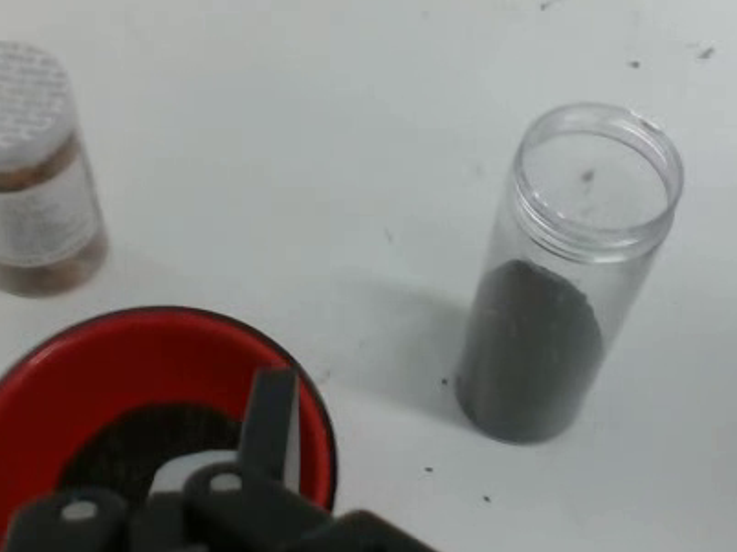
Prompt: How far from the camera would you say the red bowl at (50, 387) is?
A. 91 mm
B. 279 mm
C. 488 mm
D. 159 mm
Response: C

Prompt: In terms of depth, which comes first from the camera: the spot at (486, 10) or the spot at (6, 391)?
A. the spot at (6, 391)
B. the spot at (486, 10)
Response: A

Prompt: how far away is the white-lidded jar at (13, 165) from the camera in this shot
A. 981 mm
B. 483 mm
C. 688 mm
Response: B

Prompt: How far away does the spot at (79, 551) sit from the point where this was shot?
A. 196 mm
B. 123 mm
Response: B

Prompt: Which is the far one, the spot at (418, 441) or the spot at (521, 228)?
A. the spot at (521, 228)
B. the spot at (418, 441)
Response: B

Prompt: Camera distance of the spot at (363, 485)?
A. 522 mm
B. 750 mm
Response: A

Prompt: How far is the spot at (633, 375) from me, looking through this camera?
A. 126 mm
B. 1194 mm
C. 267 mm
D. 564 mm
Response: D

